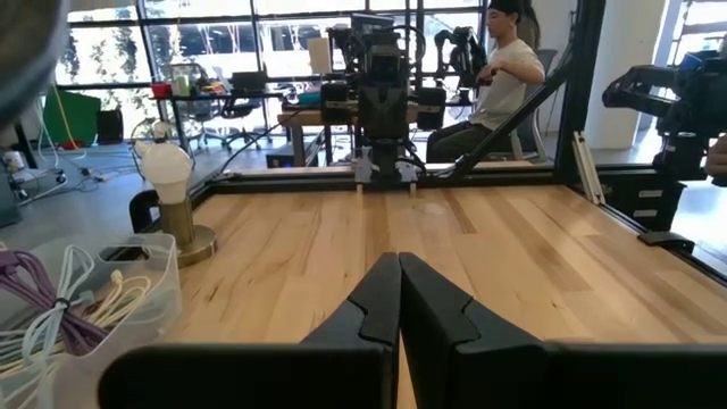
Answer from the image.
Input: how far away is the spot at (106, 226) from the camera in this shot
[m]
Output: ~2.79 meters.
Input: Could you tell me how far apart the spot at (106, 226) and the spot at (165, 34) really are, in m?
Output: ~2.46 meters.
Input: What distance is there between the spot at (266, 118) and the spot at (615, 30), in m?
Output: ~3.63 meters.
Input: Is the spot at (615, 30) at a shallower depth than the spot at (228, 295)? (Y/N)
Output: N.
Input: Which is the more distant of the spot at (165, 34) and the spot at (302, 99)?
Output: The spot at (165, 34).
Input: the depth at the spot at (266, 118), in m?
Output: ~4.14 meters.
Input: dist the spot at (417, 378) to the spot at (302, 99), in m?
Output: ~2.22 meters.
